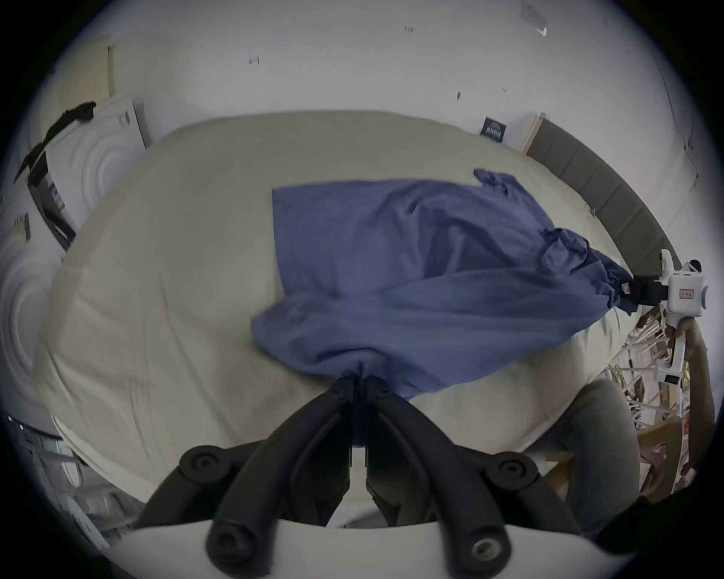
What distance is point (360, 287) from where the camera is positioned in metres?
0.207

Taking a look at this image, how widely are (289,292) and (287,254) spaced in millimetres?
51

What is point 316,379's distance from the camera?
6.57 inches

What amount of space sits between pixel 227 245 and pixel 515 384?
373 mm

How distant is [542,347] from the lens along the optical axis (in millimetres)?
178

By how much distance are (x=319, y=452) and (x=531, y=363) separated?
261 mm

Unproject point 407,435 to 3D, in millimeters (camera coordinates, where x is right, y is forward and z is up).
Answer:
(15, 62, -51)

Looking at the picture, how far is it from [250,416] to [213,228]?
238 mm

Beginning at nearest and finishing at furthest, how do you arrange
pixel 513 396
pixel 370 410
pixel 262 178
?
pixel 370 410 → pixel 513 396 → pixel 262 178

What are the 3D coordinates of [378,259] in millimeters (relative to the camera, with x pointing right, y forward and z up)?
(17, 229, 34)

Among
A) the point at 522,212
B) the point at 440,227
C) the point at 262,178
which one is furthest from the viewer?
the point at 522,212

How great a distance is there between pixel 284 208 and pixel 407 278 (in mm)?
189

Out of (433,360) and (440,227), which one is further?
(440,227)

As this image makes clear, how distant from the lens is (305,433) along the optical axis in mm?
62

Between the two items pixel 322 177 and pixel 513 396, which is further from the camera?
pixel 322 177

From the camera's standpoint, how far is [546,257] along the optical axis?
270 millimetres

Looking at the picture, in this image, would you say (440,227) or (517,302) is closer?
(517,302)

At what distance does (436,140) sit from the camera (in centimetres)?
54.9

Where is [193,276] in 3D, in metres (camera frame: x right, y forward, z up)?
(-0.196, 0.198, 0.017)

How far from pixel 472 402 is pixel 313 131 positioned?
64.9 cm

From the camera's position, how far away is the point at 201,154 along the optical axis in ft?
1.183

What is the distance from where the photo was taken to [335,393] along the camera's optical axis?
0.091m

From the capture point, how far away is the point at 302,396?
158 millimetres
